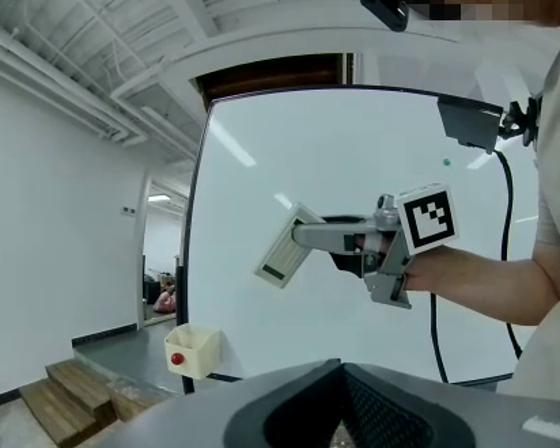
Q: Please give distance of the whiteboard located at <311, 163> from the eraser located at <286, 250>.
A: Approximately 372mm
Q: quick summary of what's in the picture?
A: A person's arm works a hand-held gripper with a marker cube on it, holding a pale rectangular block against a big whiteboard, with a cream holder at the lower left and wooden steps beyond.
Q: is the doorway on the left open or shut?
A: open
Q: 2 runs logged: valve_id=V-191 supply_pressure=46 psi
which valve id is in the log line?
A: V-191
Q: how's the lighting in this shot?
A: It's bright indoor lighting, with some glare reflecting off the shiny surface.
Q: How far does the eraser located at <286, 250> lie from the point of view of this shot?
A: Approximately 257mm
